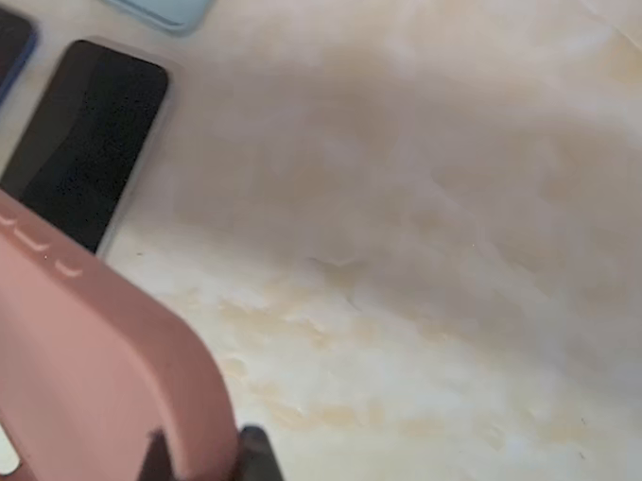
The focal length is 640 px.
The estimated distance from the surface at (401, 435) to the surface at (132, 81) is 20.0 cm.
The estimated distance from the surface at (308, 325) to the surface at (79, 403) is 19.5 cm.
The estimated distance from the surface at (222, 25) to the surface at (496, 377) is 20.6 cm.
In this image, the depth of the surface at (308, 325) is roughly 30.4 cm.
Of the surface at (222, 25) and the surface at (79, 403), the more distant from the viewpoint is the surface at (222, 25).
The picture puts the surface at (336, 346) at a depth of 30.2 cm.
From the viewpoint of this photo, the surface at (496, 377) is 29.8 cm away.
The depth of the surface at (132, 81) is 32.0 cm.
